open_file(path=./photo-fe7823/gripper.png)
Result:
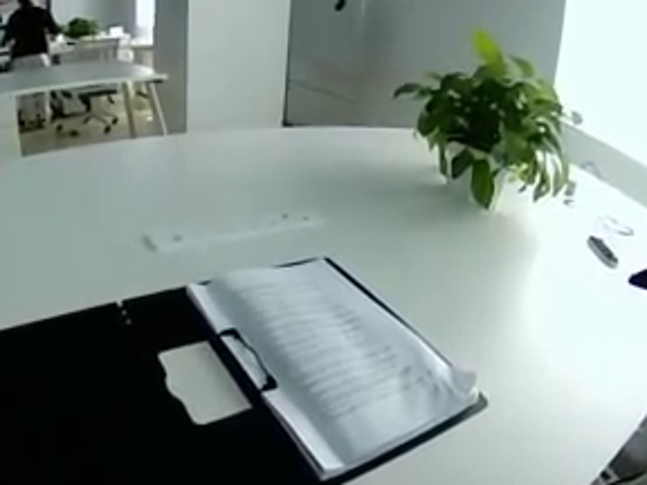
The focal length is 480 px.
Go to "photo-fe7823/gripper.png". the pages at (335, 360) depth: 0.48 m
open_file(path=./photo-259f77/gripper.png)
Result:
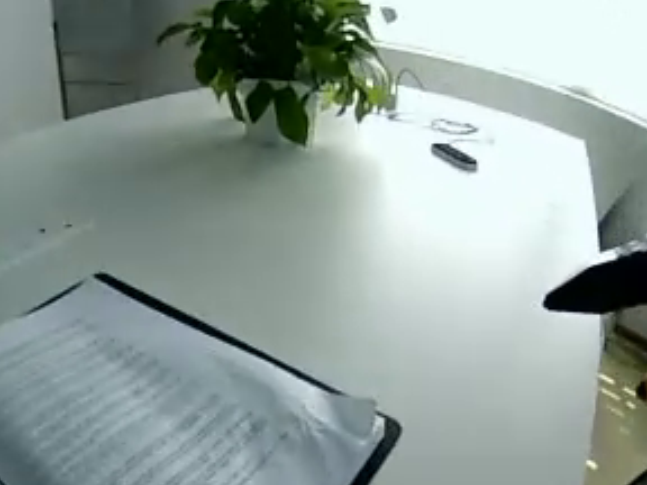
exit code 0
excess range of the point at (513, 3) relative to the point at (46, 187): 1.31 m
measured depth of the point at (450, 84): 2.20 m
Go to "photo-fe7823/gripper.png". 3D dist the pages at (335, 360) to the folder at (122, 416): 0.22 m
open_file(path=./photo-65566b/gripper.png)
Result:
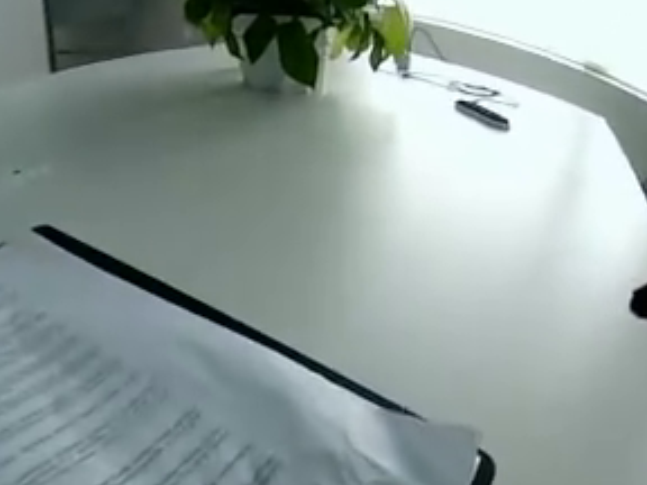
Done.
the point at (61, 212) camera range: 0.32 m
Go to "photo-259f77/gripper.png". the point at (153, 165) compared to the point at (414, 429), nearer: the point at (414, 429)
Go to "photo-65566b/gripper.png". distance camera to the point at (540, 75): 1.90 m
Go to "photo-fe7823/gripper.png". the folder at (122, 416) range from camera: 0.37 m
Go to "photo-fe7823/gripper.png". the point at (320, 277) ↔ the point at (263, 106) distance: 2.85 m
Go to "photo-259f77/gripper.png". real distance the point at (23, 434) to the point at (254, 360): 0.17 m
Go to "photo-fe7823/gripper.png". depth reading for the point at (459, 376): 0.49 m
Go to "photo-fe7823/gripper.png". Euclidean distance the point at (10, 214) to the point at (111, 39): 4.48 m
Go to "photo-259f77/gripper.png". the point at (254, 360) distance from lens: 0.33 m
